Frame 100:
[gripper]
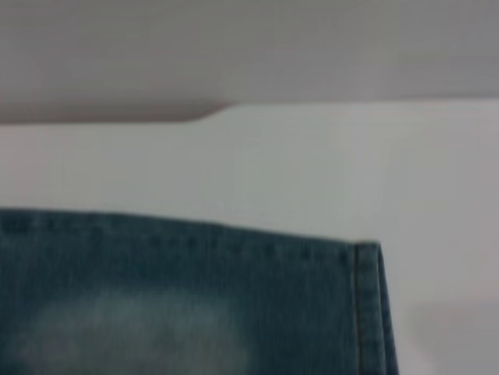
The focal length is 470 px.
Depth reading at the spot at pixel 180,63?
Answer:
44.1 cm.
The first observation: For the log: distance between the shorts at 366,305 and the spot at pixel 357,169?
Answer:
My estimate is 12.8 cm.
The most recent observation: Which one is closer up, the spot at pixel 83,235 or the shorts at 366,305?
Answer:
That would be the shorts at 366,305.
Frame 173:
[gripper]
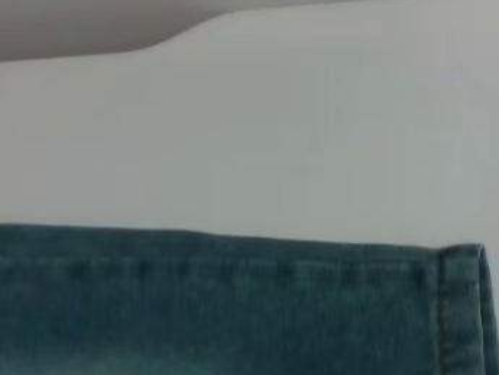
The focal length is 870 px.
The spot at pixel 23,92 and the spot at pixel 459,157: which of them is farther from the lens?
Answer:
The spot at pixel 23,92 is further away.
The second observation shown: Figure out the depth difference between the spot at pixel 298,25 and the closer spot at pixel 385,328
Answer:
The gap is 12.9 cm.
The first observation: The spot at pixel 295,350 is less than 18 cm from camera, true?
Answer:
no
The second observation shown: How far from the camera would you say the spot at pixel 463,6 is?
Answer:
Approximately 45.5 cm.
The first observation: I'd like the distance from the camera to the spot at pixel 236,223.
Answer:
Roughly 39.0 cm.
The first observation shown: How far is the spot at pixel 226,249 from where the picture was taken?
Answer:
Roughly 37.4 cm from the viewpoint.
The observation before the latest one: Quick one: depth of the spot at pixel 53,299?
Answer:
The spot at pixel 53,299 sits about 36.5 cm away.
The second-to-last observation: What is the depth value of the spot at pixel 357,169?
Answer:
Its depth is about 41.2 cm.
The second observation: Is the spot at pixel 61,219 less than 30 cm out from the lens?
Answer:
no
